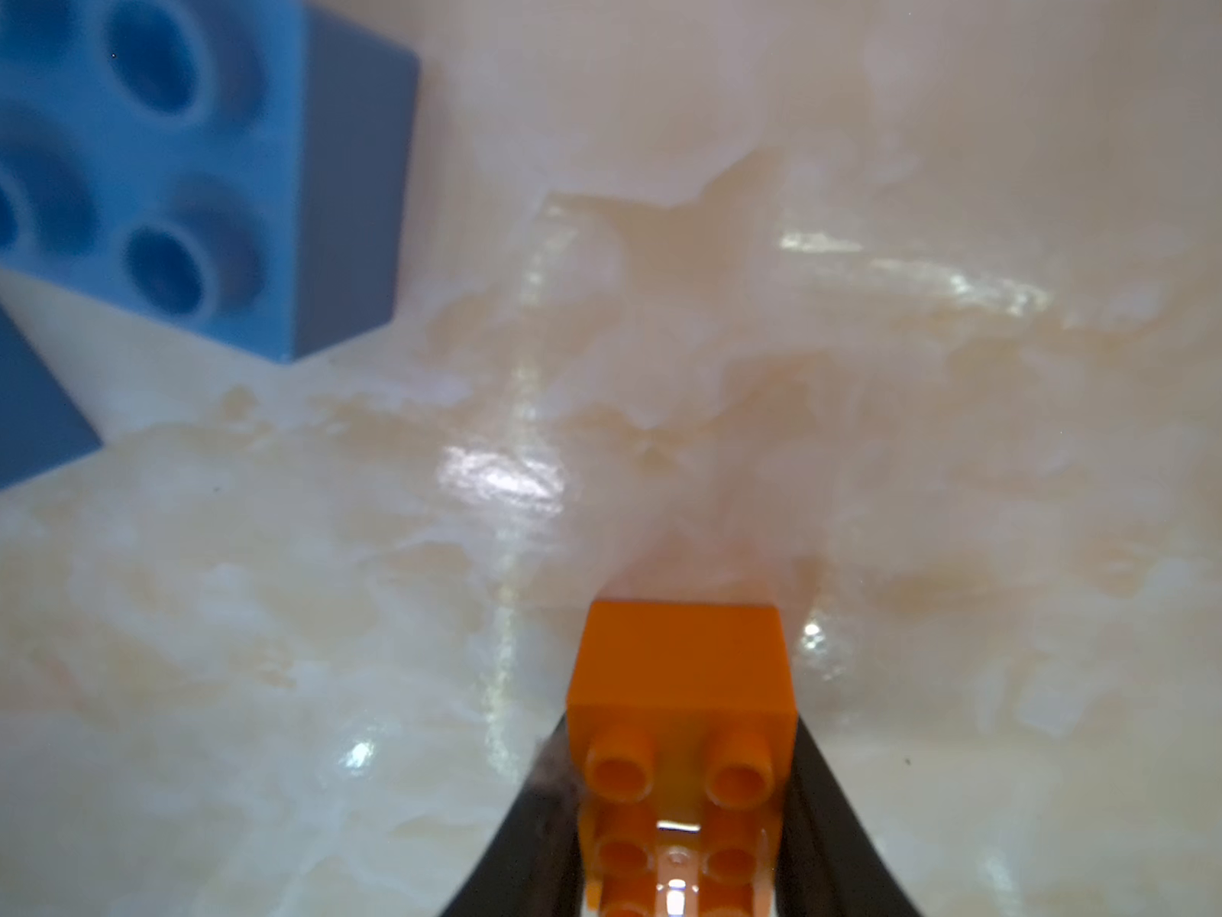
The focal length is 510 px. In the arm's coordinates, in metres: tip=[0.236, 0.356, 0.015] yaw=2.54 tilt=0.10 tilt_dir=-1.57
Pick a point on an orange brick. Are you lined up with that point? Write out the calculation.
Orange brick: at (681, 675)
Going straight down, the gripper lands at: (669, 744)
Gap right in the image ≈ 0.003 m
Gap up in the image ≈ 0.026 m
Image right, in the arm's axes = (cos(yaw), sin(yaw)) = (cos(2.54), sin(2.54)) = (-0.824, 0.566)
Image up, in the arm's axes = (-sin(yaw), cos(yaw)) = (-0.566, -0.824)
Move = gap right × image right + gap up × image up = 0.003 × (-0.824, 0.566) + 0.026 × (-0.566, -0.824) = (-0.017, -0.020) m
New position = tip + move = (0.236, 0.356) + (-0.017, -0.020) = (0.219, 0.336) m
Distance to move = √((-0.017)² + (-0.020)²) = 0.026 m
Lined up (within 0.02 m)? 0.026 ≥ 0.02, so no
